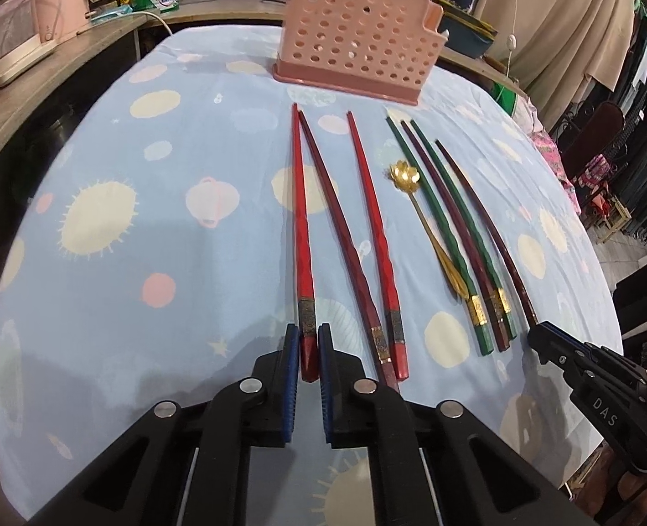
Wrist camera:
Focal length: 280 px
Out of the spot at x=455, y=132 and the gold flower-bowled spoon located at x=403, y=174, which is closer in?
The gold flower-bowled spoon located at x=403, y=174.
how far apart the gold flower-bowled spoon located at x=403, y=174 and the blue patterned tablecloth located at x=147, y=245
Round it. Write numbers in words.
Nineteen centimetres.
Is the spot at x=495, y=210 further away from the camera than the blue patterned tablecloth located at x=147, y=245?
Yes.
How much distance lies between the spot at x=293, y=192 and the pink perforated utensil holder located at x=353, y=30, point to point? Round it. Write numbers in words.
Twenty centimetres.
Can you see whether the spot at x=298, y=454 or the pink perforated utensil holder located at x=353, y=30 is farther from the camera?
The pink perforated utensil holder located at x=353, y=30.
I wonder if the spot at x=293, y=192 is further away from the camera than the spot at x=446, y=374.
Yes.
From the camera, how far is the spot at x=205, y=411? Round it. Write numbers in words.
Six centimetres.
